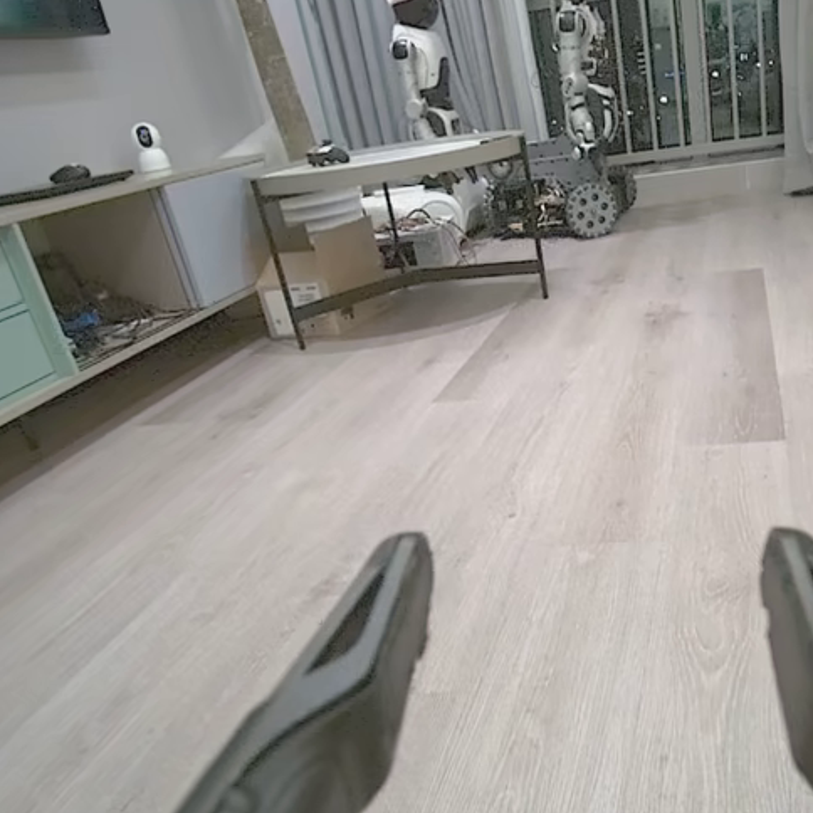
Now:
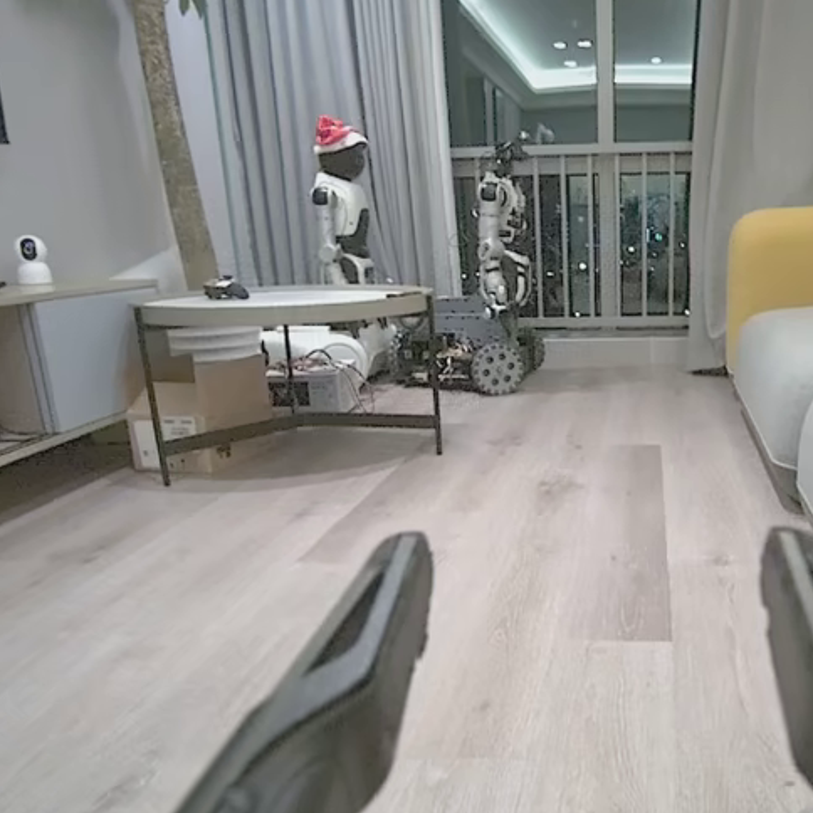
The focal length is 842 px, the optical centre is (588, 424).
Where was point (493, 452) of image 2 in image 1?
[596, 291]
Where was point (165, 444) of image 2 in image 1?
[295, 310]
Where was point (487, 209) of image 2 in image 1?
[567, 41]
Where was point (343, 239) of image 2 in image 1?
[427, 92]
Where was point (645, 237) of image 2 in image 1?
[732, 56]
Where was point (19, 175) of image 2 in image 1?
[123, 64]
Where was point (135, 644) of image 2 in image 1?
[310, 474]
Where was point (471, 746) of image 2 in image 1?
[612, 531]
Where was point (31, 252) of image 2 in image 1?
[147, 139]
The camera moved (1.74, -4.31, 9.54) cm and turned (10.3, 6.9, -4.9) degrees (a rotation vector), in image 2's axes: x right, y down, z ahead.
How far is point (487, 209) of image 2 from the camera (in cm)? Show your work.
In image 1: (567, 41)
Lens distortion: small
Corrected for the turn = (567, 41) rotated by (-10.3, -6.9, 4.9) degrees = (494, 205)
Disparity in x = 494 - 487 = 7 px, too small to triangulate
Depth ≈ 331.5 cm
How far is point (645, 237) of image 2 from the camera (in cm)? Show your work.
In image 1: (732, 56)
Lens distortion: small
Corrected for the turn = (732, 56) rotated by (-10.3, -6.9, 4.9) degrees = (646, 237)
Disparity in x = 646 - 645 = 1 px, too small to triangulate
Depth ≈ 392.9 cm
